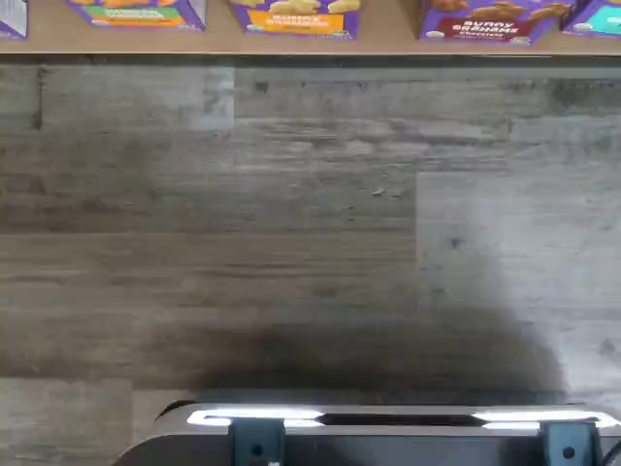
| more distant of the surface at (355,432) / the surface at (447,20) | the surface at (447,20) |
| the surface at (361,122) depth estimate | 793 millimetres |
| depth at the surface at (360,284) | 796 millimetres |
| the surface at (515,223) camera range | 790 millimetres |
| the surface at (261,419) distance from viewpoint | 490 millimetres |
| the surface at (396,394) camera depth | 797 millimetres |
